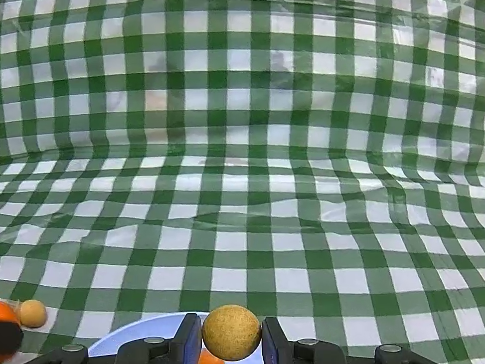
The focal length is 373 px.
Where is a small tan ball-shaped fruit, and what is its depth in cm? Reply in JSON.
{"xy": [231, 333], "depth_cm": 13.3}
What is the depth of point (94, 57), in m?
0.486
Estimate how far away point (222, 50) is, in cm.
49.3
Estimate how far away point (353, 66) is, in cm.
49.1
